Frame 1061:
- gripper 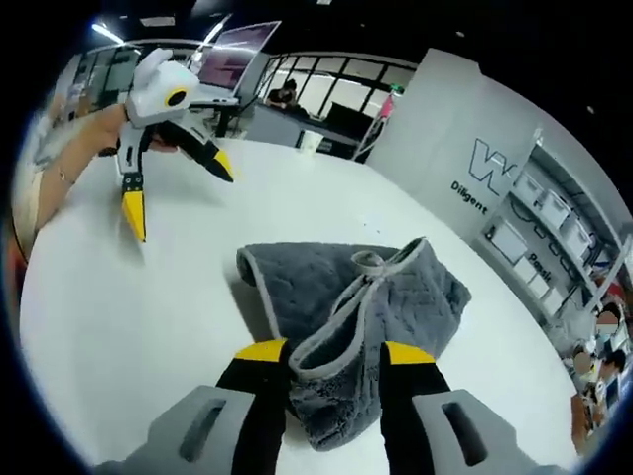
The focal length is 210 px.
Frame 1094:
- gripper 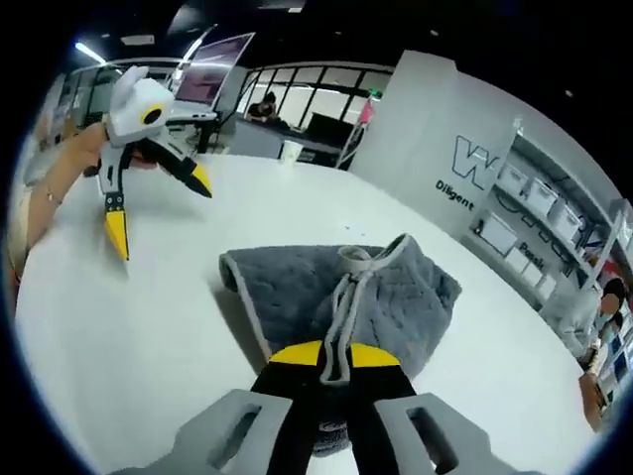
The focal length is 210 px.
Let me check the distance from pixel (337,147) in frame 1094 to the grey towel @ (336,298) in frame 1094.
~2.80 m
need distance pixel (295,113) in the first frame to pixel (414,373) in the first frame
Best guess: 2.78 m.
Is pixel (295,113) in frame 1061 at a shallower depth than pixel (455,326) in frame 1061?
no
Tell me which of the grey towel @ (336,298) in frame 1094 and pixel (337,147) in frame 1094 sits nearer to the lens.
The grey towel @ (336,298) in frame 1094 is nearer the lens.
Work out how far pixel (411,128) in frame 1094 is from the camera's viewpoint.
The camera is 2.16 m from pixel (411,128) in frame 1094.
